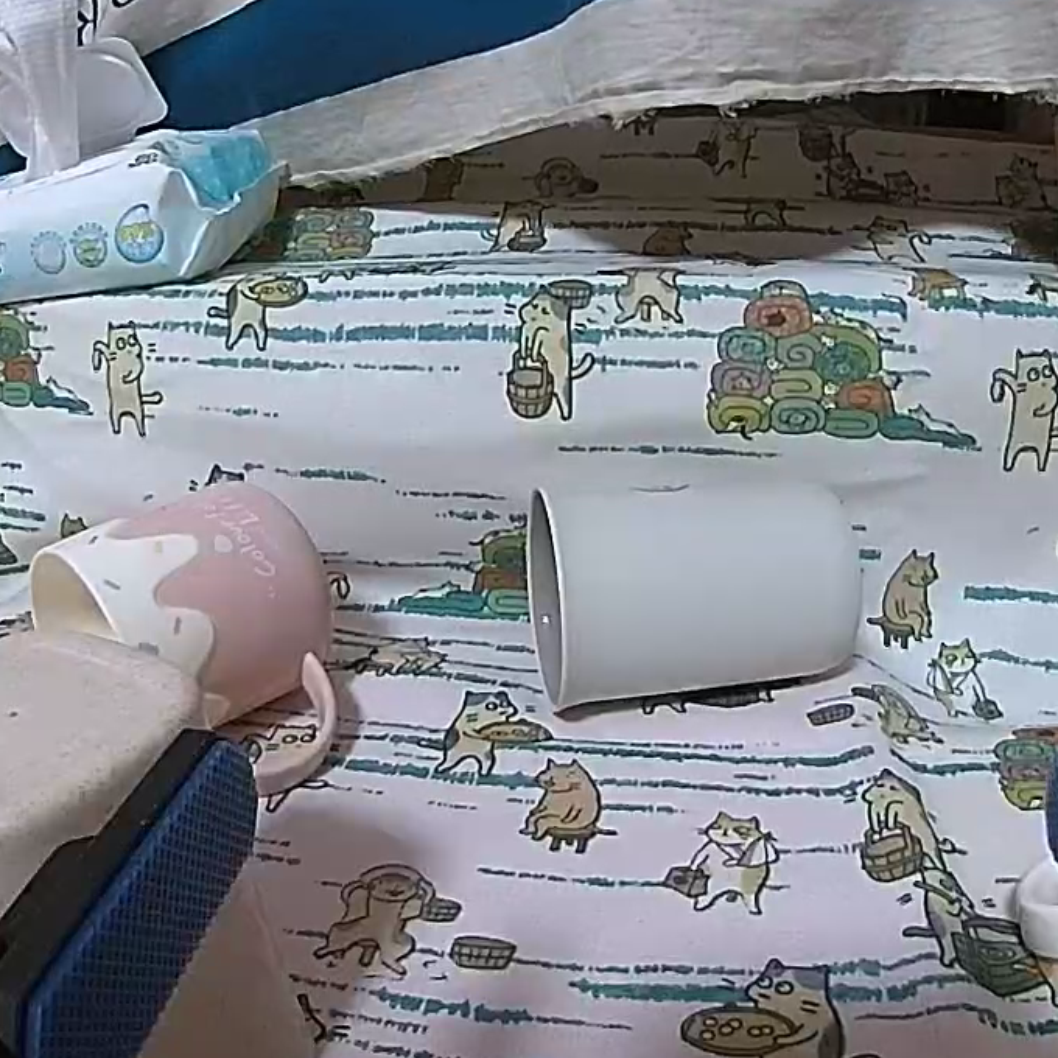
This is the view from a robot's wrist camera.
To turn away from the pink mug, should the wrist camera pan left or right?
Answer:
right
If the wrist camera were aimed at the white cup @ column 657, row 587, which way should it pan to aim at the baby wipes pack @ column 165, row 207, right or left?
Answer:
left
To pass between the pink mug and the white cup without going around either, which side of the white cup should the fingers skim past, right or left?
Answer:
left
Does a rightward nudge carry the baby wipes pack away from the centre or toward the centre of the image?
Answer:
toward the centre
